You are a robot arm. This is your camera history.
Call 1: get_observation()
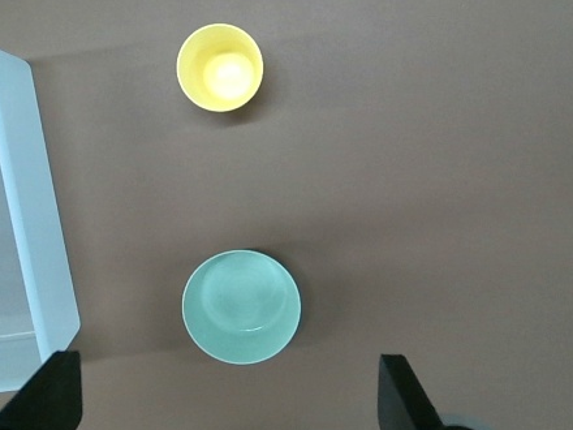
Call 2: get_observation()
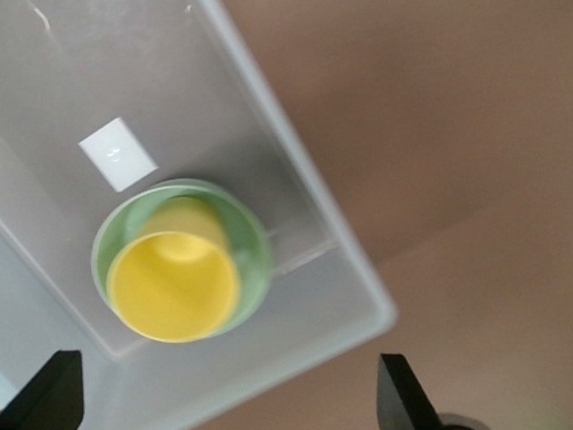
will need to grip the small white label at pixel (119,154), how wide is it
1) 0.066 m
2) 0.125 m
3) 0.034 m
3
